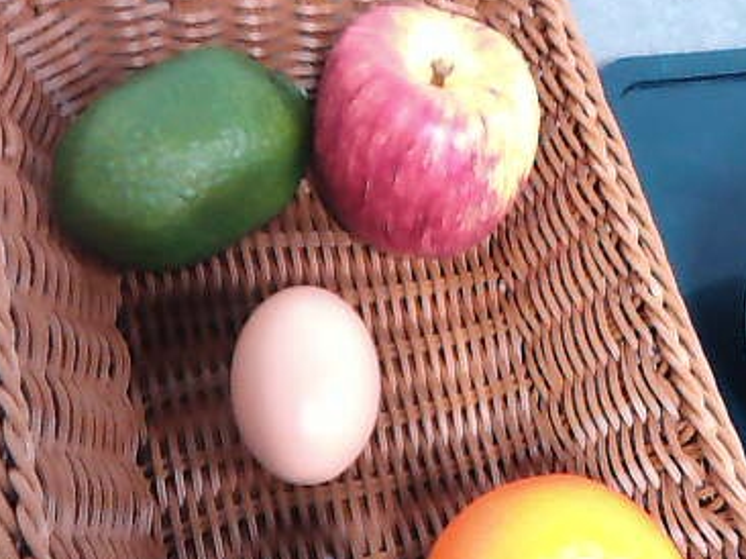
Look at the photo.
> Reading the photo row by row from the bottom, which of the egg at (302, 384) or the red apple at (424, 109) would you reach first?
the egg
> Pulling the green fruit at (184, 158) toward the side edge of the photo it's farthest from: left or right?
right
> Would a leftward swipe starting at the egg at (302, 384), as seen by the camera, head toward the red apple?
no
> If columns are counted from the image's right edge, is the egg at (302, 384)'s column number minus the red apple's positive or negative?
positive
